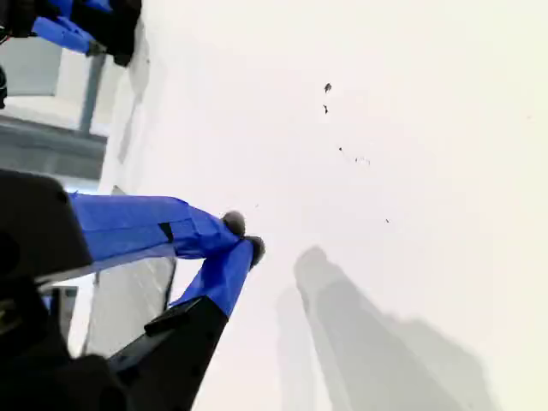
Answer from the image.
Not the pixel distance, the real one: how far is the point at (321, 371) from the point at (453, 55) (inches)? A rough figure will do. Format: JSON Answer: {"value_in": 4}
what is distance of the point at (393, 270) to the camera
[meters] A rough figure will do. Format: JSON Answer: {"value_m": 0.12}
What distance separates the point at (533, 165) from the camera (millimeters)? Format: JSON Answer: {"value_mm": 86}
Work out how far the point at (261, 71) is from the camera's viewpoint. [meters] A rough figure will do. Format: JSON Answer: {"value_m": 0.21}
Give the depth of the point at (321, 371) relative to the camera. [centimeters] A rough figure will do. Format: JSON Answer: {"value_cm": 14}
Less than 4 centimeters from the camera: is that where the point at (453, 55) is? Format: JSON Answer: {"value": false}
